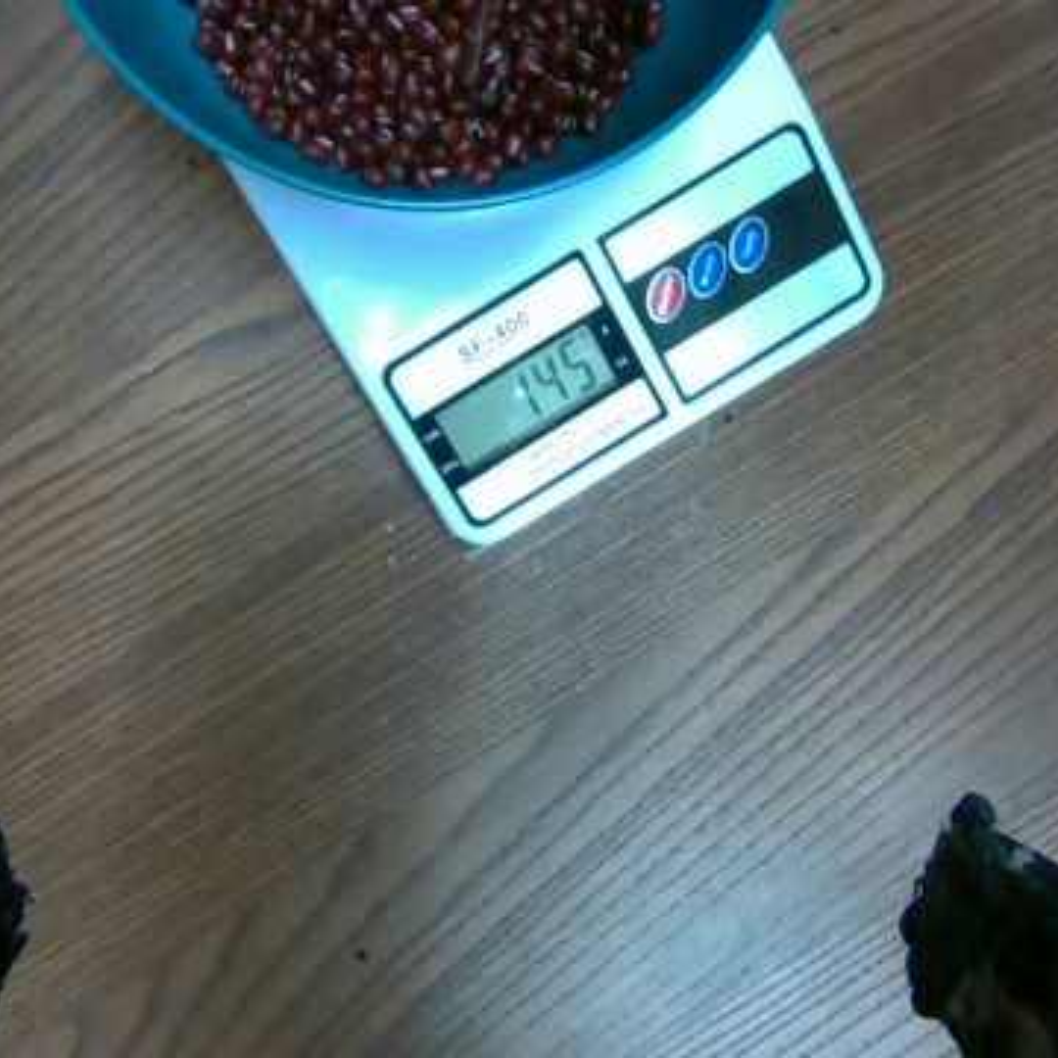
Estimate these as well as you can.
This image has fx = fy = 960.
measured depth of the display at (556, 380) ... 29 cm
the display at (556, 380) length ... 5 cm
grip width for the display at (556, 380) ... 2 cm
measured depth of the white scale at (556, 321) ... 28 cm
